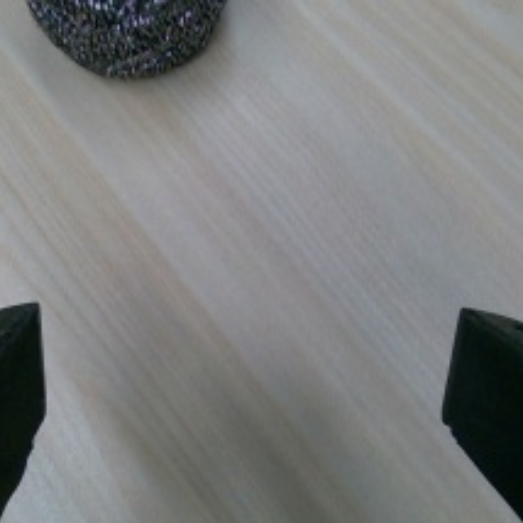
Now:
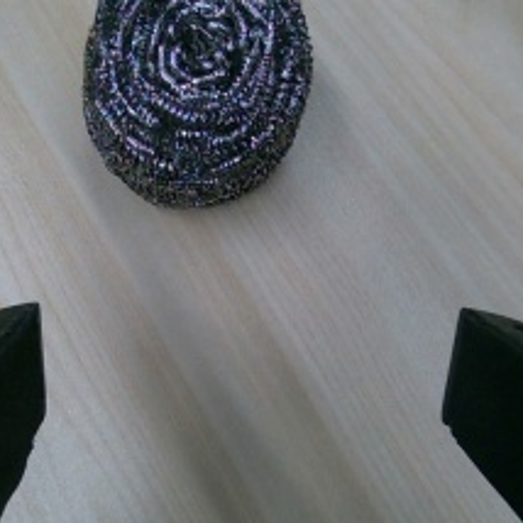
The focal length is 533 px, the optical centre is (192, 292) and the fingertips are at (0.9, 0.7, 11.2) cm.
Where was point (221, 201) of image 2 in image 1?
[170, 68]
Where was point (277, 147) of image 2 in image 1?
[218, 0]
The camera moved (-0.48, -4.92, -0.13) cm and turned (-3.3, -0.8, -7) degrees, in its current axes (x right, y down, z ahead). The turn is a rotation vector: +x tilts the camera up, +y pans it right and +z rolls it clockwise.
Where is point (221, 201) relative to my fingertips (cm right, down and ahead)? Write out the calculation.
Same point in image 1: (170, 68)
Lens distortion: small
With the camera's turn undone = (170, 68) rotated by (3.3, 0.8, 7) degrees = (207, 30)
Shift in y = 30 - 201 = -171 px
Pixels from centre = 30 - 292 = -262 px
Depth = (focal length * move down - pixels from centre * move ahead) / shift = (533 * (-4.92) - (-262) * (-0.13)) / (-171) = (-2622.36 - 34.06) / (-171) = -2656.42 / (-171) = 15.5 cm
Right of the camera = (x - centre x) * depth / focal length = (221 - 192) * 15.5 / 533 = 0.8 cm
Down from the camera = (y - centre y) * depth / focal length = (201 - 292) * 15.5 / 533 = -2.6 cm
Offset = (right, down, depth) - fingertips = (0.8, -2.6, 15.5) - (0.9, 0.7, 11.2) = (-0.1, -3.3, 4.3) cm
Would the fingertips close on that exact spot? no
